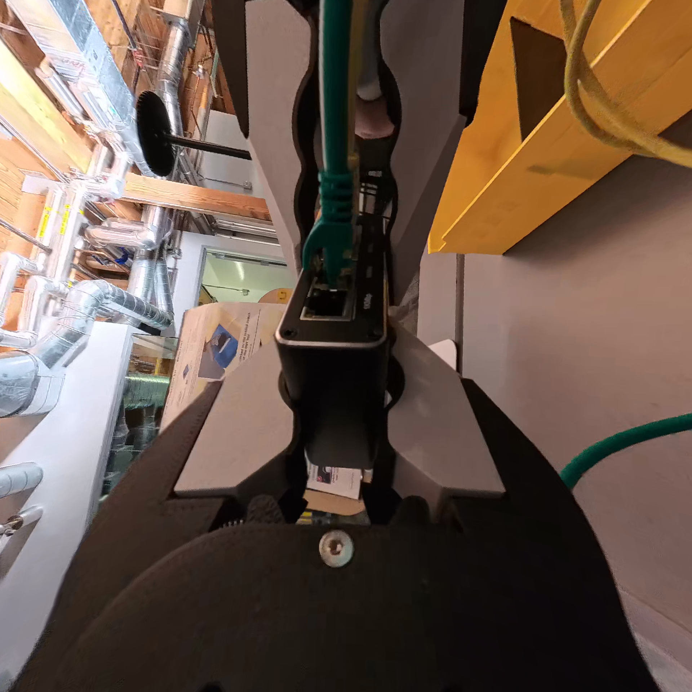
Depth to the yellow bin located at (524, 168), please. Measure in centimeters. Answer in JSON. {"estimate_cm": 25.7}
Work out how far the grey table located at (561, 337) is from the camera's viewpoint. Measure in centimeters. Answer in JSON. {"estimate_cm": 29.4}
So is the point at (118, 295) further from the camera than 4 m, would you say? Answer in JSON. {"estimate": false}
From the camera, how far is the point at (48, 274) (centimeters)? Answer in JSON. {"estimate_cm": 223.5}
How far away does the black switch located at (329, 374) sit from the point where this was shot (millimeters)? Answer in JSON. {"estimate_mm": 76}
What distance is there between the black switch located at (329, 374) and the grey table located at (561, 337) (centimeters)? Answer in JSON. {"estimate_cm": 31.3}
